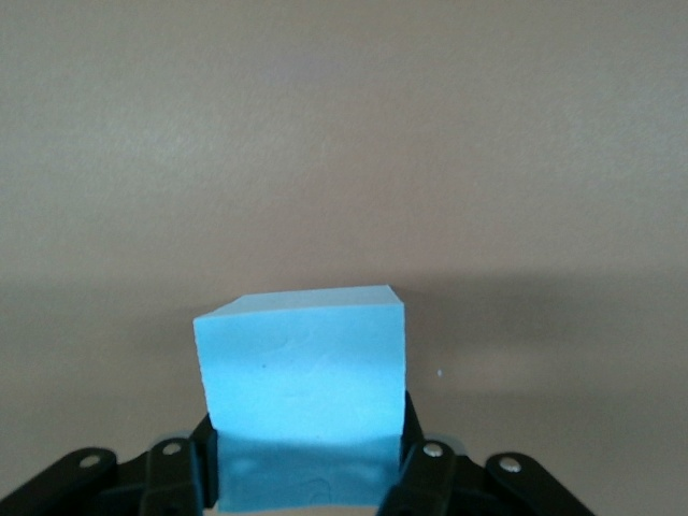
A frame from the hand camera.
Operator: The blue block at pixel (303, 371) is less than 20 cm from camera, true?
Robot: Yes.
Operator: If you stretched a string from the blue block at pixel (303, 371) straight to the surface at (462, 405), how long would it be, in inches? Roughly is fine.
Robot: Around 4 in.
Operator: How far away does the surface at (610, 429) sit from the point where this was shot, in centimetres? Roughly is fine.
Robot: Around 18 cm.
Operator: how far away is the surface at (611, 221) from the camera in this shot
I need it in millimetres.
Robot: Around 173 mm.
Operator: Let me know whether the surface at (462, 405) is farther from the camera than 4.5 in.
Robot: Yes.
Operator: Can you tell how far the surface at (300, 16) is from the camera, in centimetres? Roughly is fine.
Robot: Around 17 cm.
